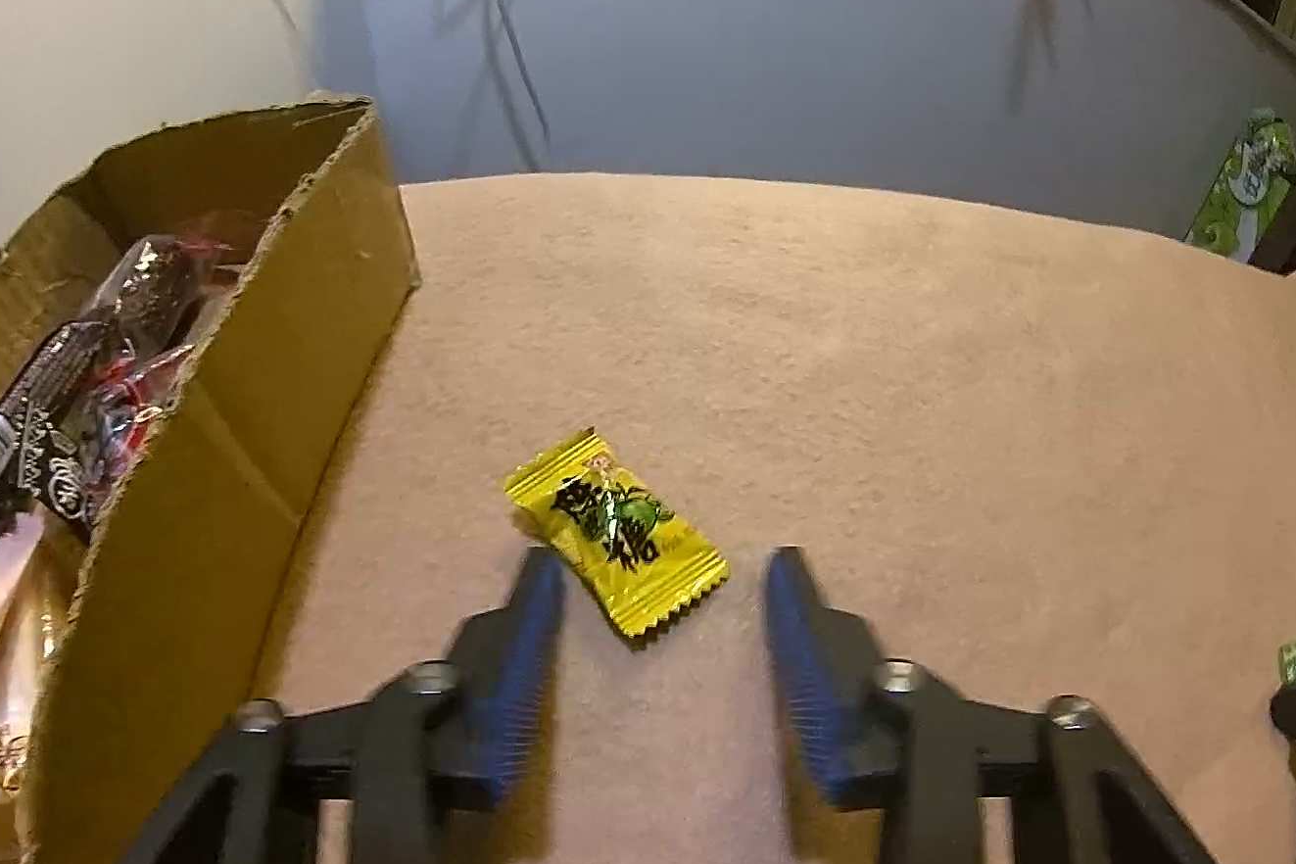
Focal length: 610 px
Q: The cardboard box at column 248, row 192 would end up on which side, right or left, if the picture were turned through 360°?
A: Left
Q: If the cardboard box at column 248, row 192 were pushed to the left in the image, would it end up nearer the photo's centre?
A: No
